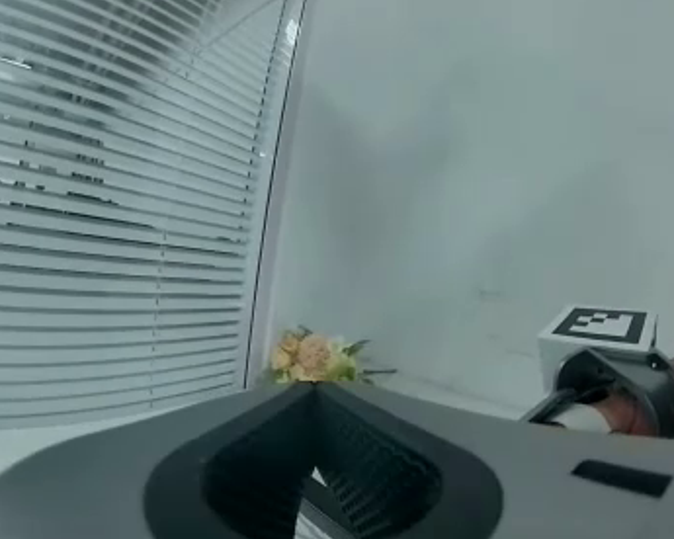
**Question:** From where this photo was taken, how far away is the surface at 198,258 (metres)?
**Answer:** 0.42 m or so.

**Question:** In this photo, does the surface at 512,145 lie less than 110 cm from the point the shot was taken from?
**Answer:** Yep

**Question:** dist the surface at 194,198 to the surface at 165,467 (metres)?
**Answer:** About 0.42 m, straight-line.

